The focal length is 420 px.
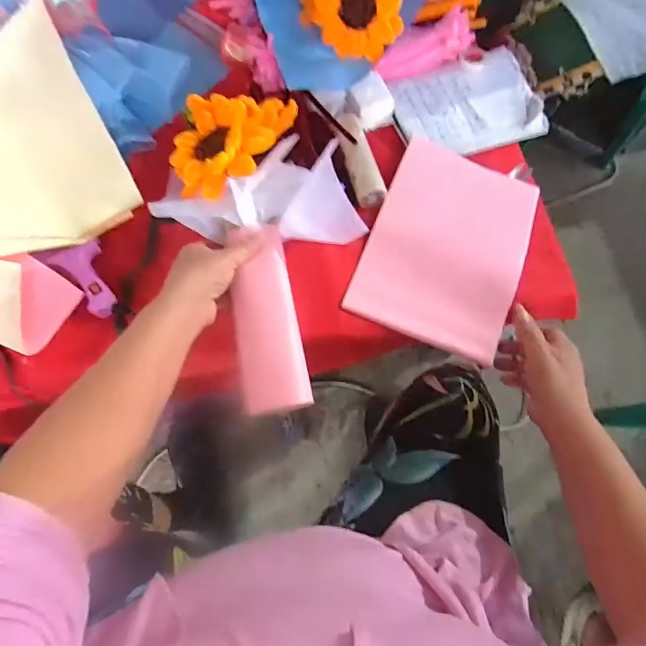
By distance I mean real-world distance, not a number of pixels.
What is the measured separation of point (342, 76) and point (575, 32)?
1.369 feet

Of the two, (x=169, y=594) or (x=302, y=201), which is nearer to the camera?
(x=169, y=594)

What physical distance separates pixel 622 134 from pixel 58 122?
3.939 ft

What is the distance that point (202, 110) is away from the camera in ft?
1.47

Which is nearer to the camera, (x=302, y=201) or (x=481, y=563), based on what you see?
(x=481, y=563)

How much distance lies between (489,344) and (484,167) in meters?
0.24

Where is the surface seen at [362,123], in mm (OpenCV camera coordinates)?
(51, -262, 554)

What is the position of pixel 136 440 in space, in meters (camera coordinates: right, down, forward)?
(-0.134, 0.085, 0.304)

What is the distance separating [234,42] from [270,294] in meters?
0.38

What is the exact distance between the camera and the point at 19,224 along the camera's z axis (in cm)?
43.5

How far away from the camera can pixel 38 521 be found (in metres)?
0.23

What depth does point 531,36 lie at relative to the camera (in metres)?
0.70

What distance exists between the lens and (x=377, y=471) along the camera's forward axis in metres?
0.45

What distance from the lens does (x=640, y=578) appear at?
1.030 feet

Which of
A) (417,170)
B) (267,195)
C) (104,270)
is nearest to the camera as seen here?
(267,195)

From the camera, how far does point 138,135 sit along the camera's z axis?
1.729 ft

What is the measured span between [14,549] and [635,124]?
135.7cm

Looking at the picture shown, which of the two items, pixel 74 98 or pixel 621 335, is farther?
pixel 621 335

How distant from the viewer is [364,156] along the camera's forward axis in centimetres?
51.7

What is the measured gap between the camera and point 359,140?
0.52 metres

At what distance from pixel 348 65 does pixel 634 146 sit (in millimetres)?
967

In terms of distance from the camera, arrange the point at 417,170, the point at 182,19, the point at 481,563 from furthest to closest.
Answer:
the point at 182,19 → the point at 417,170 → the point at 481,563

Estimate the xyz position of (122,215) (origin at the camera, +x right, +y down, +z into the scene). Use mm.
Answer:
(-226, -122, 477)
